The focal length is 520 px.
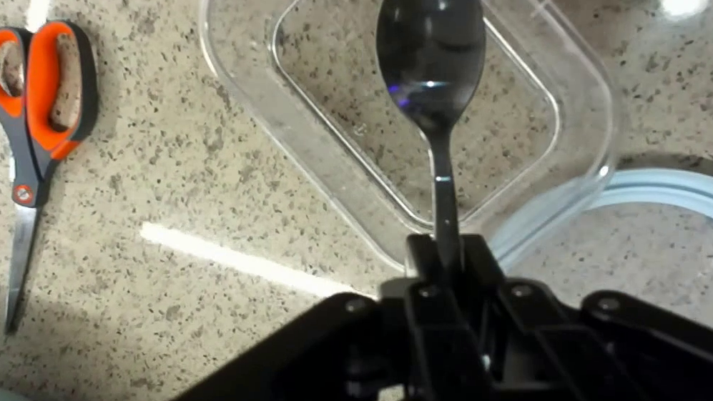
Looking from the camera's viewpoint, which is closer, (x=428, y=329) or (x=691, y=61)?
(x=428, y=329)

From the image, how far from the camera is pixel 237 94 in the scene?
0.306 metres

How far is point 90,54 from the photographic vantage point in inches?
12.27

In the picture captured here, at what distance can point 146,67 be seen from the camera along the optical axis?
313 mm

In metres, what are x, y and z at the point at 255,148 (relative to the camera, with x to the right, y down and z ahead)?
(-0.059, -0.030, 0.308)

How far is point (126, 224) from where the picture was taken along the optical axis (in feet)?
1.078

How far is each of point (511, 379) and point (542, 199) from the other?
174 mm

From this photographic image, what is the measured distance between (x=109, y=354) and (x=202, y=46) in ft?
0.682

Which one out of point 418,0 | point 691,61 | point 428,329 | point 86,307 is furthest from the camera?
point 86,307

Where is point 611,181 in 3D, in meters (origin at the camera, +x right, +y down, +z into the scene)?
(0.132, -0.010, 0.273)

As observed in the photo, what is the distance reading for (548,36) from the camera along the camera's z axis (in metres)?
0.275

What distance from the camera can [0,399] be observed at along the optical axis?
31.1cm

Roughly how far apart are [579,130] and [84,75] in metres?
0.279

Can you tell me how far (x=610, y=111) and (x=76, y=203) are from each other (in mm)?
318

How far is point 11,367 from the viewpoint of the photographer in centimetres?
35.8

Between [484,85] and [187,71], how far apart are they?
169 millimetres

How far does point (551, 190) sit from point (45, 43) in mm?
296

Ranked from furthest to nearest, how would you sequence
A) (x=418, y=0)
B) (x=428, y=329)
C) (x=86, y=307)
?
(x=86, y=307) → (x=418, y=0) → (x=428, y=329)

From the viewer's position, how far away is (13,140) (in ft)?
1.046

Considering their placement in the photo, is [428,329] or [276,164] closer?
[428,329]

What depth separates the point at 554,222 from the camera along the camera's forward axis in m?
0.280

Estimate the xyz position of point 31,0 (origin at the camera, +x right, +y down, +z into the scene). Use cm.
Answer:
(-19.5, -12.0, 31.9)

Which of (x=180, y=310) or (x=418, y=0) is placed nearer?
(x=418, y=0)
